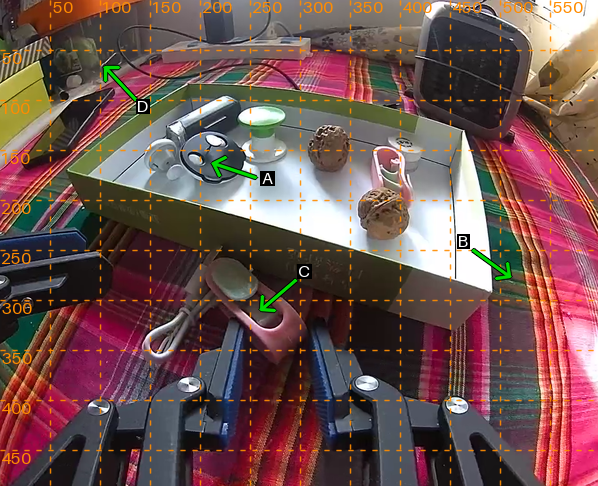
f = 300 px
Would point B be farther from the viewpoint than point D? No
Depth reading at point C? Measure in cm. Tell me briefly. The camera is 11.7cm from point C.
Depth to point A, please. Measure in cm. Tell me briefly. It's 18.0cm away.
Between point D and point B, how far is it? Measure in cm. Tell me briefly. roughly 69.2cm
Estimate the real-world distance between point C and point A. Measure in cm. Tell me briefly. About 10.7cm.
